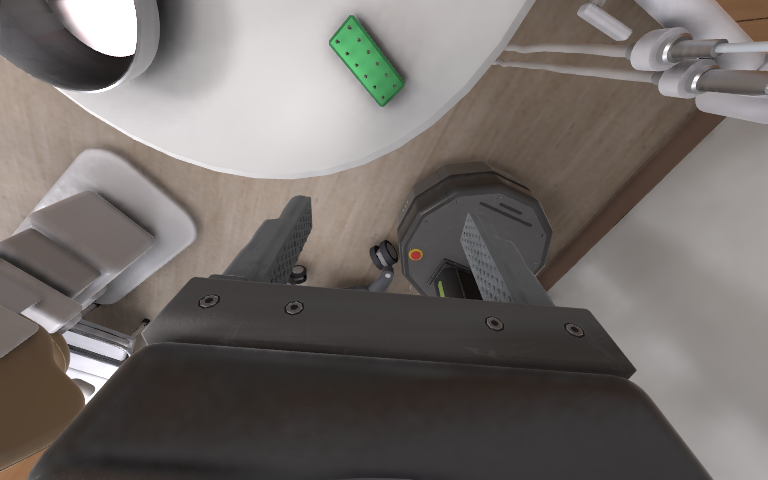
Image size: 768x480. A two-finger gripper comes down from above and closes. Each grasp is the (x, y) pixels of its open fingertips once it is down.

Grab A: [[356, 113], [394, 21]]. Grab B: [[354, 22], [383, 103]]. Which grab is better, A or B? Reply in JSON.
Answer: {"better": "A", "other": "finger_hits_object"}

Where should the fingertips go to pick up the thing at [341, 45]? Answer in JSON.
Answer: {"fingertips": [[347, 87], [391, 38]]}

